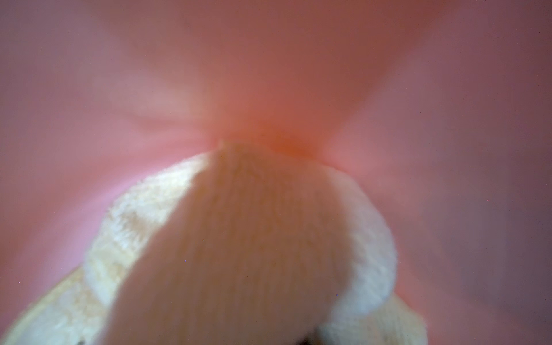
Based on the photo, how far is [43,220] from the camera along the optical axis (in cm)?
9.1

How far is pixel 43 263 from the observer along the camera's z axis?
9.3cm
